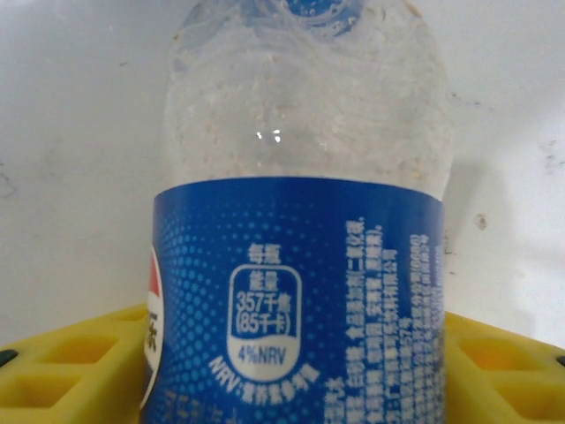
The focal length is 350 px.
measured depth of the spot at pixel (x=307, y=115)	66 mm
viewer distance to the spot at pixel (x=39, y=398)	61 mm
proximity winner the spot at pixel (x=304, y=60) vs the spot at pixel (x=98, y=245)	The spot at pixel (x=304, y=60)
